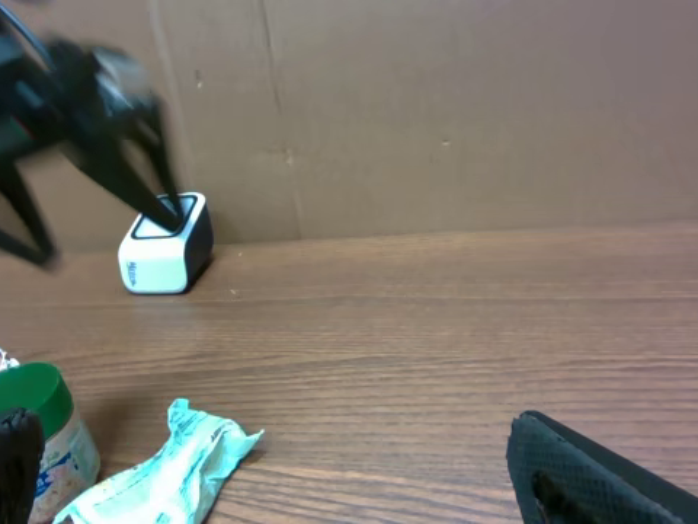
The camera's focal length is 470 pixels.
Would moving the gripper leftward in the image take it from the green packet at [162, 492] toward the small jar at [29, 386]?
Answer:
yes
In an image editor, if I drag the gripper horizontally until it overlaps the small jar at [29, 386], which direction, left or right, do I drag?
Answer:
left
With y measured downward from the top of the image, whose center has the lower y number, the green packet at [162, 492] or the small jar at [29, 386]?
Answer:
the small jar
